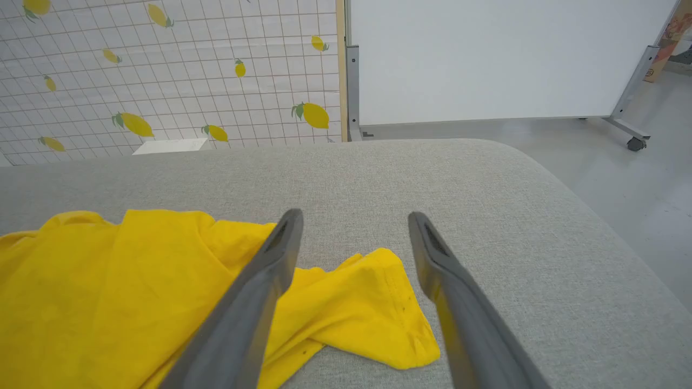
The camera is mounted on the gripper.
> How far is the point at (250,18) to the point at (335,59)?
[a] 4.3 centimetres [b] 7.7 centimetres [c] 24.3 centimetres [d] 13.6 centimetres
c
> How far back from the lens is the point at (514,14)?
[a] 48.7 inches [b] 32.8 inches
b
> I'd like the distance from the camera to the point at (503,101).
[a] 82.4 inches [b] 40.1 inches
b
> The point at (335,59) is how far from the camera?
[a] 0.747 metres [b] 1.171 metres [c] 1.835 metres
a
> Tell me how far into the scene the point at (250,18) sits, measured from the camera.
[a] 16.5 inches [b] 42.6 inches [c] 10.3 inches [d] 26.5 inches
d
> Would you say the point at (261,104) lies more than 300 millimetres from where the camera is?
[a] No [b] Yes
b
